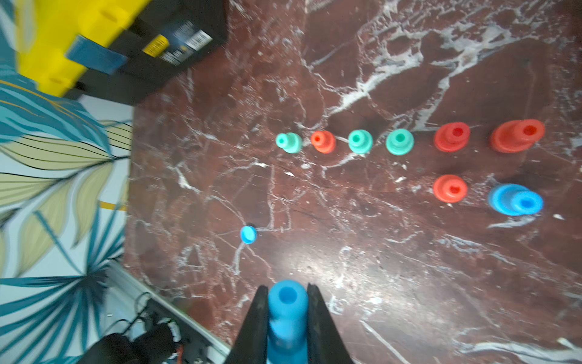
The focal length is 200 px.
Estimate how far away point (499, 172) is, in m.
0.20
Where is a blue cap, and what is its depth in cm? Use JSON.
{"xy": [247, 231], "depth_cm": 33.5}
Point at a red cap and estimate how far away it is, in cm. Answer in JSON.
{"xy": [516, 134], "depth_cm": 16.6}
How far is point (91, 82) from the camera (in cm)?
38.2
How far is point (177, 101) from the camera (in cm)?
43.1
